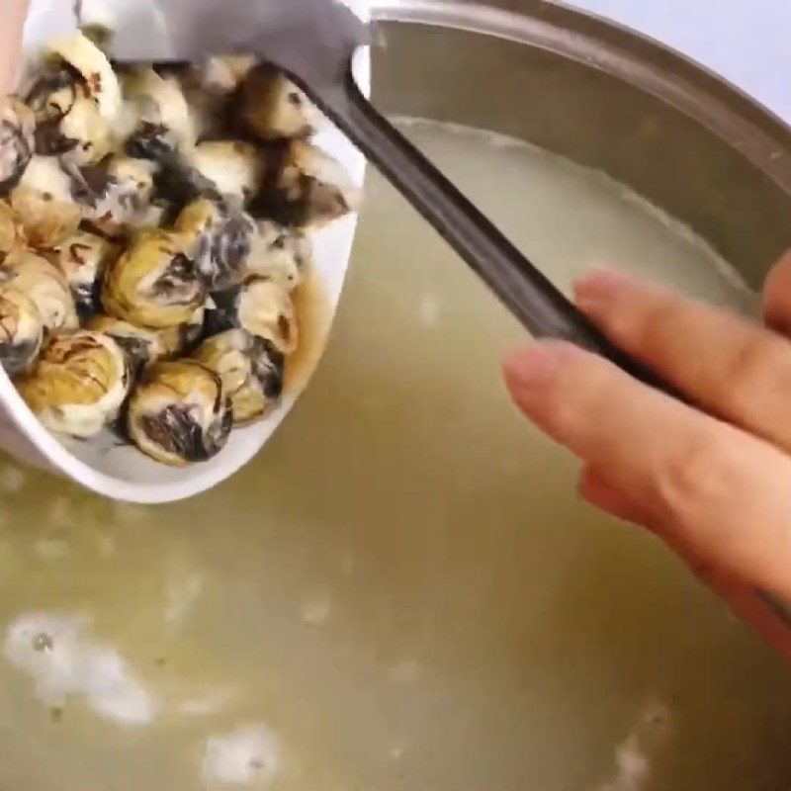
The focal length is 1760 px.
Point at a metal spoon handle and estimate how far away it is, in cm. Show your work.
Location: (467, 226)
Endpoints: (304, 87), (668, 390)
Apparent size = √((668 - 304)² + (390 - 87)²) = 474 px
True size ≈ 10.0 cm
Depth = focal length · true size / apparent size = 1760 · 10.0 / 474 = 37.1 cm
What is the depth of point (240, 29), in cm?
40.3
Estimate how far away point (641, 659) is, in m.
0.433
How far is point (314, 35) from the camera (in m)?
0.409
